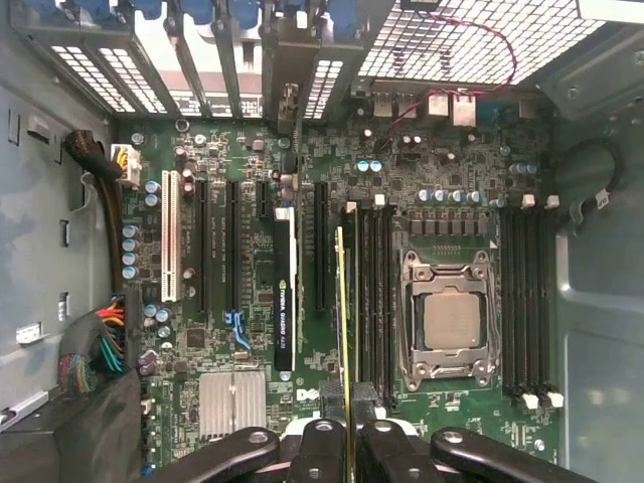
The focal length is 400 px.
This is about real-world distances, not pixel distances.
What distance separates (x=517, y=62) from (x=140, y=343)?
29.8 cm

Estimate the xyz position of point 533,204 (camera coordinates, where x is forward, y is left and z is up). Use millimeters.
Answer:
(297, -160, 32)

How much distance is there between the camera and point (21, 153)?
0.172 metres

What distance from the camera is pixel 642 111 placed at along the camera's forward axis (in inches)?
9.32

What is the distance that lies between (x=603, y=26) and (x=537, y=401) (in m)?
0.244

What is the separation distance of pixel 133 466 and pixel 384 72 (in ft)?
0.926

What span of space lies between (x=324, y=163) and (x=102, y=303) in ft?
0.572

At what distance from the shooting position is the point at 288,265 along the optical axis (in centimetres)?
21.4

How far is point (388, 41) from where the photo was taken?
21.2 centimetres

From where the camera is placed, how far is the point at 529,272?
0.998 ft

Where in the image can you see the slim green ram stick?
(343, 311)

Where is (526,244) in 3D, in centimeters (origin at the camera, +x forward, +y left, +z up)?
(30.6, -16.0, 0.3)

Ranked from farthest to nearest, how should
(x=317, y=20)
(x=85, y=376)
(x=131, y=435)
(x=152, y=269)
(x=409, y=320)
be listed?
(x=409, y=320)
(x=152, y=269)
(x=131, y=435)
(x=85, y=376)
(x=317, y=20)

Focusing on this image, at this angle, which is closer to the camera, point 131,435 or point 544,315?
point 131,435

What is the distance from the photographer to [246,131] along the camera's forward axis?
0.282 meters

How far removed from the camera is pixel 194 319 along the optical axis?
27.4 cm

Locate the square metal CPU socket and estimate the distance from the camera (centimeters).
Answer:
(449, 320), 29.1 centimeters

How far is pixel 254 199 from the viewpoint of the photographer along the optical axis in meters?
0.281

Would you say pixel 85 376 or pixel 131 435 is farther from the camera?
pixel 131 435
